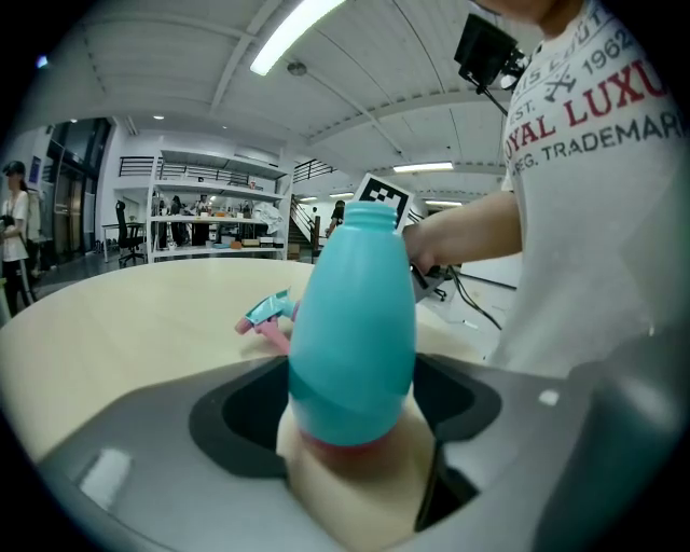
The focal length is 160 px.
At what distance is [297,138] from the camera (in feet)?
8.507

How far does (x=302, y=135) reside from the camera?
262.4 centimetres

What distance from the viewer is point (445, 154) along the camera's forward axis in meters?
2.609

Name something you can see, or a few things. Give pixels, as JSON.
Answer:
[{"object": "bottle", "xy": [352, 322]}]
